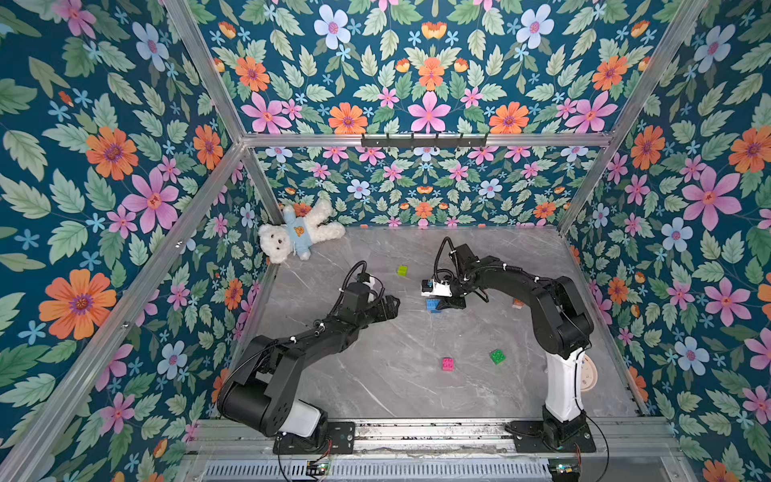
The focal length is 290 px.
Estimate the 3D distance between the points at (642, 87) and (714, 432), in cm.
87.7
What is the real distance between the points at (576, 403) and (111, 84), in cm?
113.5
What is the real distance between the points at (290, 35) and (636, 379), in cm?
135.6
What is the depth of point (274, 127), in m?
0.928
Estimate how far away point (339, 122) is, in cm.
91.6
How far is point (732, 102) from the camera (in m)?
0.619
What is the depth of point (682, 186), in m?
0.731
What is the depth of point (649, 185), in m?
0.832
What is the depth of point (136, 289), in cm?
57.9
